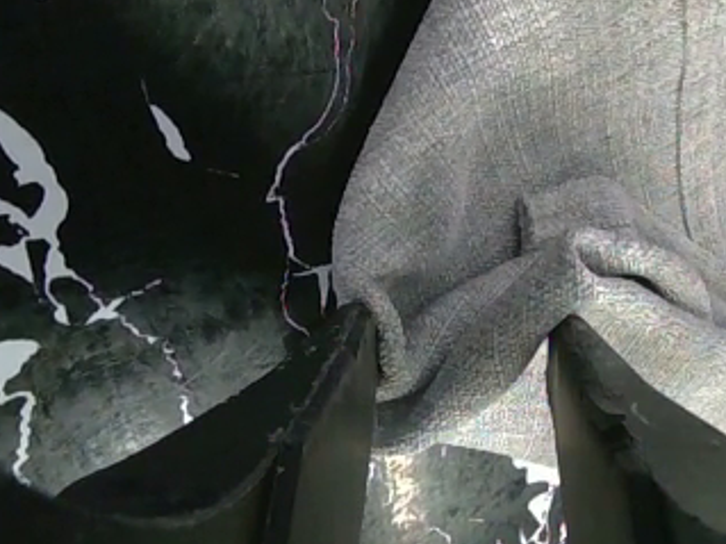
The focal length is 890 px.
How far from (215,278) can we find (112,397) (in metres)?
0.024

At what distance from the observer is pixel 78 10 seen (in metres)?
0.117

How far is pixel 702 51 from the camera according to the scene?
0.185 m

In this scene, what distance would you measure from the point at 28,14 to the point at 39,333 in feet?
0.151

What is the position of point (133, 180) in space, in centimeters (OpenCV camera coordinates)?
(-3.3, -1.3, 13.2)

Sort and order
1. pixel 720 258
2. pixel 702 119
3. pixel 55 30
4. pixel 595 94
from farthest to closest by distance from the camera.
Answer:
pixel 720 258 → pixel 702 119 → pixel 595 94 → pixel 55 30

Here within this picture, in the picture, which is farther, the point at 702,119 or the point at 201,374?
the point at 702,119

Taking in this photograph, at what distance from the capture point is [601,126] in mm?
179

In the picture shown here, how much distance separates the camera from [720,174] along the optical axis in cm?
21.1

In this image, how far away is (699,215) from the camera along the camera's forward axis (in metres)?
0.213

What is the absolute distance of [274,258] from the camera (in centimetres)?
15.2

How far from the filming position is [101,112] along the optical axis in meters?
0.125

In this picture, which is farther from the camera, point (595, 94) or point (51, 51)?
point (595, 94)

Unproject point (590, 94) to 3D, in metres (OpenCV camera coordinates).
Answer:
(0.046, -0.036, 0.172)

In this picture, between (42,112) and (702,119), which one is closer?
(42,112)

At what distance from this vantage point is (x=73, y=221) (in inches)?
5.11

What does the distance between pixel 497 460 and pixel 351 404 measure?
0.354 feet

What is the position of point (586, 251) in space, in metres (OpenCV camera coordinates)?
(0.041, -0.004, 0.161)

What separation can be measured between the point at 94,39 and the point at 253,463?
64 millimetres

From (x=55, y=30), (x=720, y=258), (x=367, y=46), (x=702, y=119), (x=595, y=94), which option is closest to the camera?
(x=55, y=30)

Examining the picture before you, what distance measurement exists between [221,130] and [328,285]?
0.038 metres

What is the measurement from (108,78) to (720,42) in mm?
134

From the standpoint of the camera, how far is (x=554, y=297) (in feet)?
0.487
